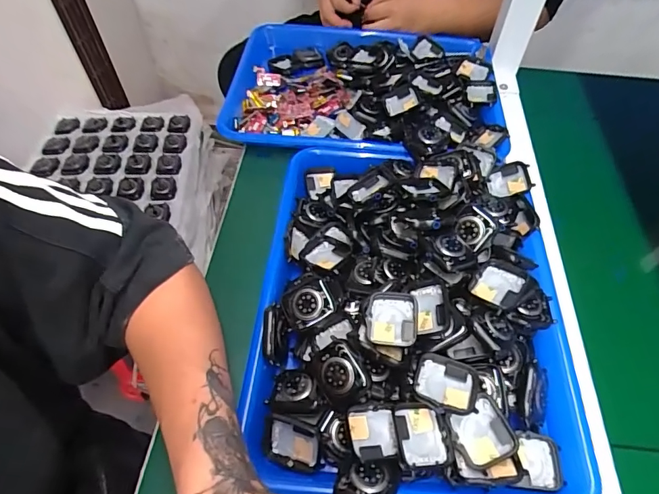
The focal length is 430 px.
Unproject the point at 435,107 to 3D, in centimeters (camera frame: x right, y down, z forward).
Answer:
(12.7, -16.7, 52.1)

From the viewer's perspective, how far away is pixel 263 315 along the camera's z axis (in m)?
0.343

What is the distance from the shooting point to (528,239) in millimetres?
405

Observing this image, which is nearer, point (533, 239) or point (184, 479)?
point (184, 479)

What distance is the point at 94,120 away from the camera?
0.783 metres

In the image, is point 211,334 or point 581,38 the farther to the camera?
point 581,38

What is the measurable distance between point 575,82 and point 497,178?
0.305 m

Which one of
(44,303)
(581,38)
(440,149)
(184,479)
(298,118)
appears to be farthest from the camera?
(581,38)

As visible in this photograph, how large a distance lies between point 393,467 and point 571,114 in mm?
585

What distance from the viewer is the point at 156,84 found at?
4.619 feet

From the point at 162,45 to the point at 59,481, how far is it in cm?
131.3

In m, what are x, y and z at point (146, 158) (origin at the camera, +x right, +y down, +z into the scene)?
(-0.301, -0.145, 0.714)

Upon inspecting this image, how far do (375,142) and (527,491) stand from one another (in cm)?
34.6

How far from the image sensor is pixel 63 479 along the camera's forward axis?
14.28 inches

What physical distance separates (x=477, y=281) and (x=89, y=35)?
3.575ft

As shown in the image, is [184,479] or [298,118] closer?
[184,479]

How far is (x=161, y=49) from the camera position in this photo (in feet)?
4.419

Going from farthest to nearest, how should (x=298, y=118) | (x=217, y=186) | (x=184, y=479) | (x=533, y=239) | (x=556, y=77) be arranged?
(x=217, y=186) > (x=556, y=77) > (x=298, y=118) > (x=533, y=239) > (x=184, y=479)

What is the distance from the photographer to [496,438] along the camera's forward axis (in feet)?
0.974

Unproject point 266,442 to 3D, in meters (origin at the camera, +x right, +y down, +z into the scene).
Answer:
(-0.046, 0.143, 0.318)

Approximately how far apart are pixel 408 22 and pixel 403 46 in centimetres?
19.8

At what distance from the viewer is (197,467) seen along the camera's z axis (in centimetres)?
22.5

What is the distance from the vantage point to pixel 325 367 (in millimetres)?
315
